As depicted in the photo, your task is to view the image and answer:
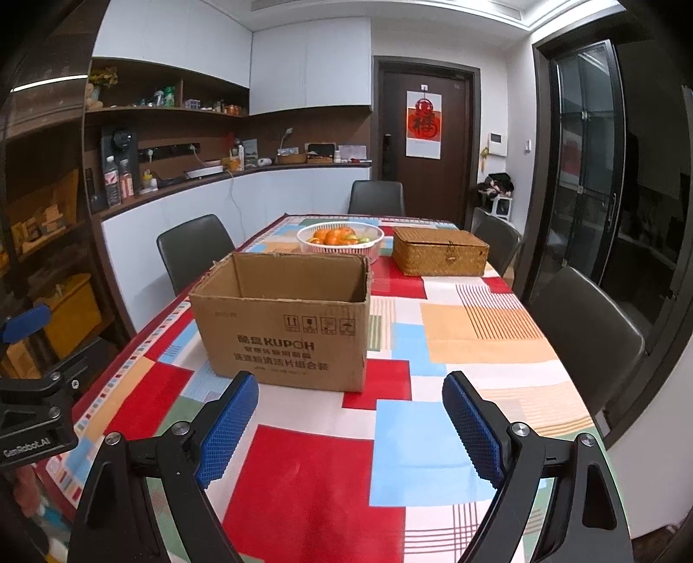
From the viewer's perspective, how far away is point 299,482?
24.5 cm

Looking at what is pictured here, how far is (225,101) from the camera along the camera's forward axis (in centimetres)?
171.0

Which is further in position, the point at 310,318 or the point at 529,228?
the point at 529,228

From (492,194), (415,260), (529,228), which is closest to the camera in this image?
(415,260)

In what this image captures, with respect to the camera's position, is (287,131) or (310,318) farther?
(287,131)

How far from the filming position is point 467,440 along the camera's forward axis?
3.28 inches

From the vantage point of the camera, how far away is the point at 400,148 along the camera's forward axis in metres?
2.21

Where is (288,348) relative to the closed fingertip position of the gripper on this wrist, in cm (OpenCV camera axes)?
(-7.9, 2.7, 19.7)

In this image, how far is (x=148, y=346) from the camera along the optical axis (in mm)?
421

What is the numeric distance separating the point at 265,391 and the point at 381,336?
8.91 inches

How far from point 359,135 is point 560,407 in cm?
237.7

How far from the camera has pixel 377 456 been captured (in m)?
0.28

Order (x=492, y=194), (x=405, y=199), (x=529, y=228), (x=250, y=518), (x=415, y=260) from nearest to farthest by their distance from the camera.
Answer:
(x=250, y=518) < (x=415, y=260) < (x=529, y=228) < (x=492, y=194) < (x=405, y=199)

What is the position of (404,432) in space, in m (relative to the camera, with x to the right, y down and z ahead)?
(0.069, 0.170, 0.305)

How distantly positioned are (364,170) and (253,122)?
48.48 inches

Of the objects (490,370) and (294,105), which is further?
(294,105)

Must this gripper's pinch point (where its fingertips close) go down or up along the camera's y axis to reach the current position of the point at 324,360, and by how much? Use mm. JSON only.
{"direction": "down", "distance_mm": 41}

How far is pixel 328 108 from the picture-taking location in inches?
70.46

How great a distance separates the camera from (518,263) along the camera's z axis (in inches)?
73.49

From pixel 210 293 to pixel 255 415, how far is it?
18.7cm

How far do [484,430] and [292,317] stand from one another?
0.831ft

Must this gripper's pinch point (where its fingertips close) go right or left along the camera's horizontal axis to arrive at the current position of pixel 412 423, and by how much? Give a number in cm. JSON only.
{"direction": "right", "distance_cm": 8.0}

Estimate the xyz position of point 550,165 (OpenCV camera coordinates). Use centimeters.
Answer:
(144.5, -96.1, 134.6)

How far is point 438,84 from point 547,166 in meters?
1.31

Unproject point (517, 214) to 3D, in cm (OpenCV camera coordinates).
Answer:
(138.7, -70.2, 182.8)

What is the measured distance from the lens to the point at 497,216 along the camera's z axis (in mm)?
1967

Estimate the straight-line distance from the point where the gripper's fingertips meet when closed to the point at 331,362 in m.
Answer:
0.21
